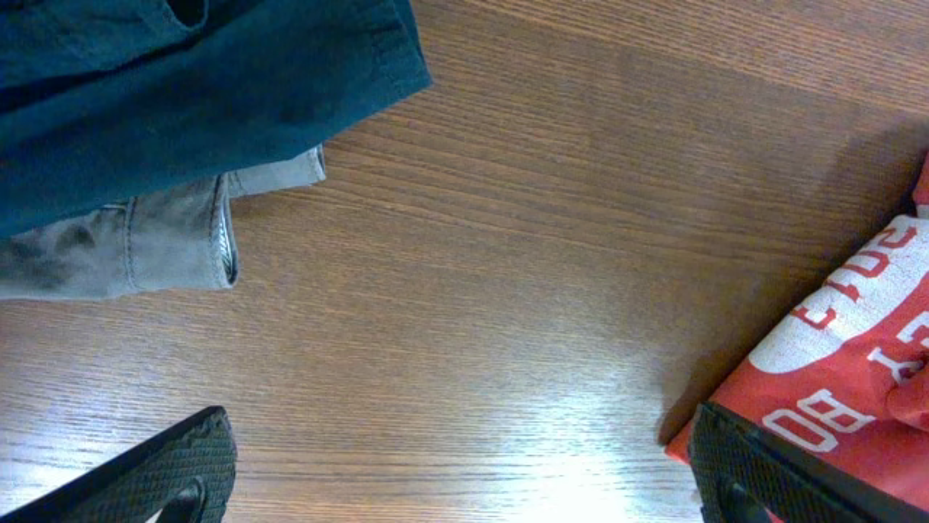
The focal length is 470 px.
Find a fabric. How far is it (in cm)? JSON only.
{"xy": [214, 108], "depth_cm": 15.5}
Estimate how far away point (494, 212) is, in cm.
25.0
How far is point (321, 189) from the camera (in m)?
0.233
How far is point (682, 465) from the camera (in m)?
0.317
